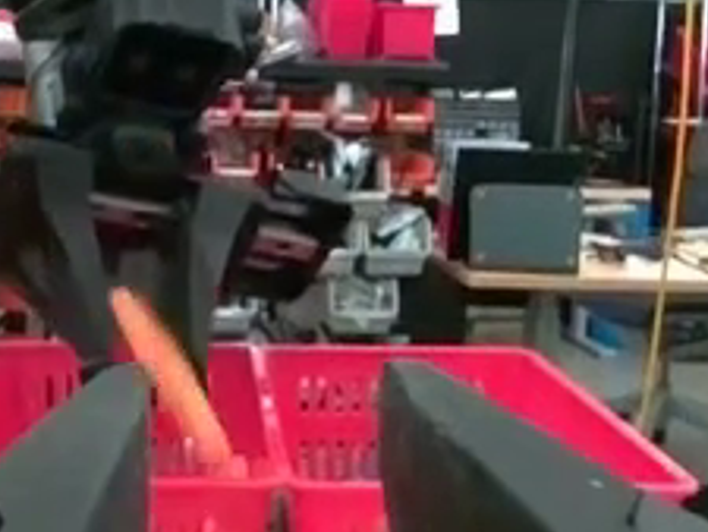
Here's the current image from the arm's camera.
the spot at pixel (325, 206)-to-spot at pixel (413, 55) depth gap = 199 centimetres
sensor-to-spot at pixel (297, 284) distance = 44 centimetres
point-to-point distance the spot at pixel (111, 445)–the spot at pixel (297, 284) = 36 centimetres
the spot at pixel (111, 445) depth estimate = 8 centimetres
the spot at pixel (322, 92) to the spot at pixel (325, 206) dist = 185 centimetres
